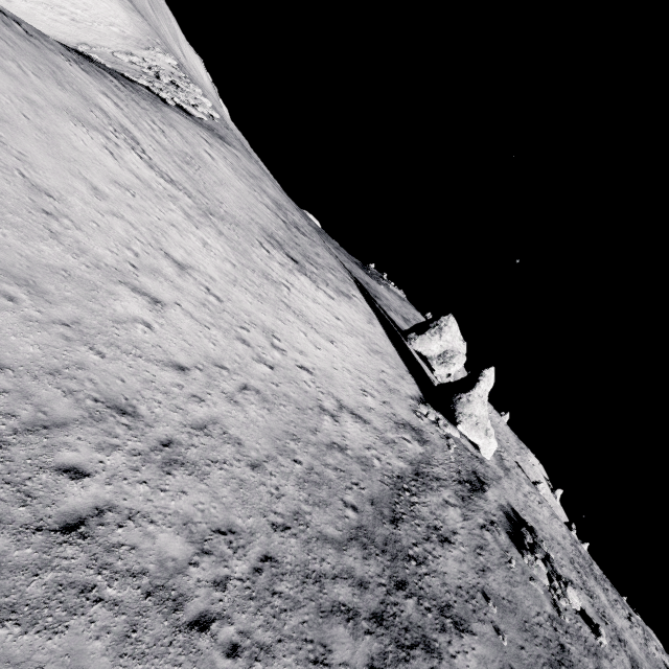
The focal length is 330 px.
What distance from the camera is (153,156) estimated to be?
1783 centimetres

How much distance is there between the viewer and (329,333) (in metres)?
23.2

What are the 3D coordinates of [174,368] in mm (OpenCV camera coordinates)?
(-5254, 1112, 10953)

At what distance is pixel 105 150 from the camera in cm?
1459

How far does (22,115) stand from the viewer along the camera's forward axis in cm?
1165

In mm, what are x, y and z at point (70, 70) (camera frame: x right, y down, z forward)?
(-12699, -12699, 16094)

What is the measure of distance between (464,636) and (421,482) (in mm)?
6800

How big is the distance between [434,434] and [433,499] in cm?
703

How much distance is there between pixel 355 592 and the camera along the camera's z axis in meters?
10.6

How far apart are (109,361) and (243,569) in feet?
21.5

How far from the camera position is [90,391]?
827 centimetres

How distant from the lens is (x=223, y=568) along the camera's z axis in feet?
26.6

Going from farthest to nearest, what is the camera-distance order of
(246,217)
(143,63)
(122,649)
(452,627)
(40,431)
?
1. (143,63)
2. (246,217)
3. (452,627)
4. (40,431)
5. (122,649)

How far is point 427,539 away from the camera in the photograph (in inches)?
602

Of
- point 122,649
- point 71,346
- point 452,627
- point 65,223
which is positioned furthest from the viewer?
point 452,627

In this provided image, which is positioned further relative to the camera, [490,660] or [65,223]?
[490,660]

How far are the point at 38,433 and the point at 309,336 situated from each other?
1467cm

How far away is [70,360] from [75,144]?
1009 cm

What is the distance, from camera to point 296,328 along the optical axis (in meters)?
19.8

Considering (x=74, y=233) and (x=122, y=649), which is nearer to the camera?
(x=122, y=649)

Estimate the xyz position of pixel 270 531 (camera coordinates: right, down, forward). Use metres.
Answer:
(-1.90, 5.82, 9.88)

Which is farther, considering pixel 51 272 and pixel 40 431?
pixel 51 272

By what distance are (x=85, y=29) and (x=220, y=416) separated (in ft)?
197
